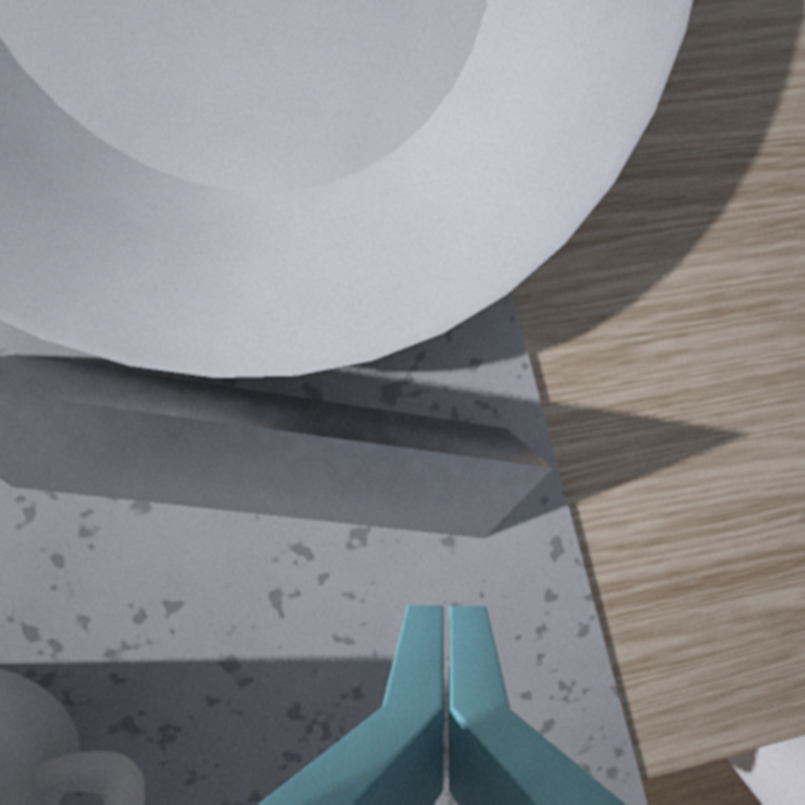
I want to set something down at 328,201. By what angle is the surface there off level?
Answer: approx. 19 deg
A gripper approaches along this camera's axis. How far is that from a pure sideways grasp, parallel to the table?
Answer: approx. 79 deg
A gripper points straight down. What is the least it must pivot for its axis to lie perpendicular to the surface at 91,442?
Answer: approx. 46 deg
